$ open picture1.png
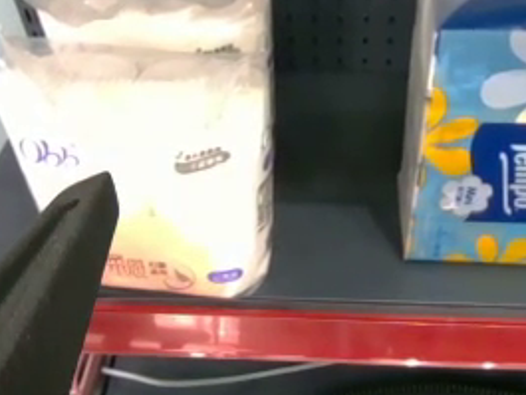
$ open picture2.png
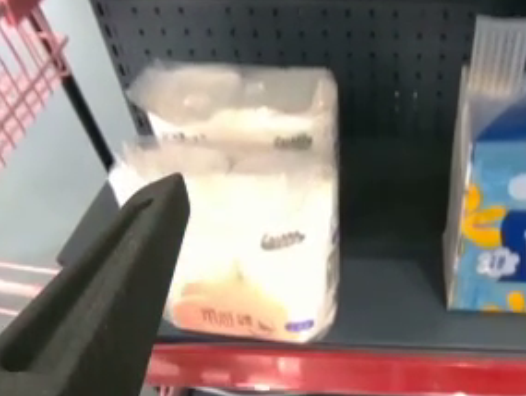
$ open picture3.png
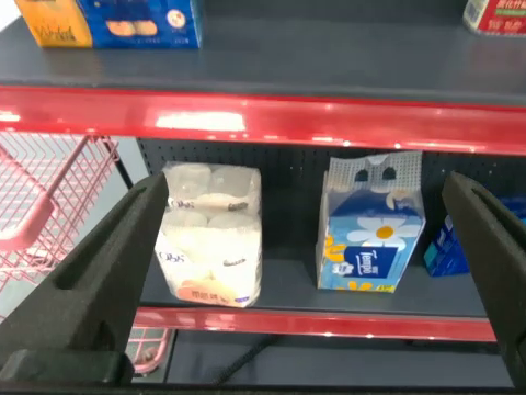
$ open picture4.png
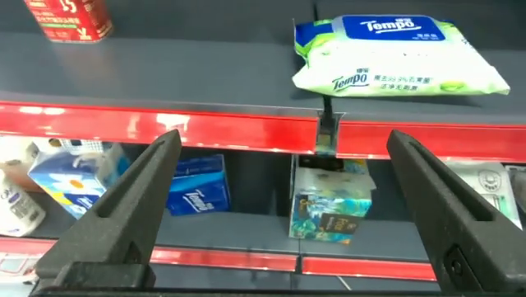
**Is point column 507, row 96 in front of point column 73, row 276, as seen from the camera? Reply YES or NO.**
NO.

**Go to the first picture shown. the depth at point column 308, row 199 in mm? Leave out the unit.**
539

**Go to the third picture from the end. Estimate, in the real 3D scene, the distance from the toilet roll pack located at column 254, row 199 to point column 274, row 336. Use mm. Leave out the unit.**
139

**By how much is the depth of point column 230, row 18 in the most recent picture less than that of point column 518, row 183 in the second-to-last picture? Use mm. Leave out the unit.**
314

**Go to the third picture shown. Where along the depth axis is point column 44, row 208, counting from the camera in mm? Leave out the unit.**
520

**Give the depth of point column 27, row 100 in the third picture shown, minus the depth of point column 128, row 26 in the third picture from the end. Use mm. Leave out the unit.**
-361

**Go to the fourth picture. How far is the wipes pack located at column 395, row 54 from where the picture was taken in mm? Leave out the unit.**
256

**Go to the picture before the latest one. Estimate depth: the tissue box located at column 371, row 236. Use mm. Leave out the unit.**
510

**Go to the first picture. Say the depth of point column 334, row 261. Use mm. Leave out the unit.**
496

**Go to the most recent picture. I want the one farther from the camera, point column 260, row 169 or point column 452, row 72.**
point column 260, row 169

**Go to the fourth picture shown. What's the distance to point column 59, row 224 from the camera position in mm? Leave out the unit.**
647

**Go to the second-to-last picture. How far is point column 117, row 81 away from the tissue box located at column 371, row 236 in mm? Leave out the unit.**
373

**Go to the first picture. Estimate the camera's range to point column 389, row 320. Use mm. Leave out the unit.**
460

